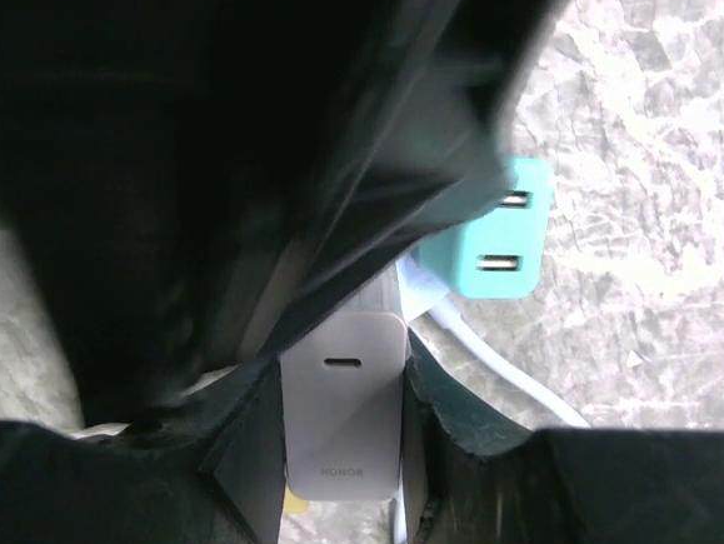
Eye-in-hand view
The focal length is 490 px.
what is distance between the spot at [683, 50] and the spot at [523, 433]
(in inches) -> roughly 8.7 inches
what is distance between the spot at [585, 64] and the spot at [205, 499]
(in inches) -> roughly 8.6 inches
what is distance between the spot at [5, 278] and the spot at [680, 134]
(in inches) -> roughly 11.4 inches
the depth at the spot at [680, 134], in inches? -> 8.9 inches or so.
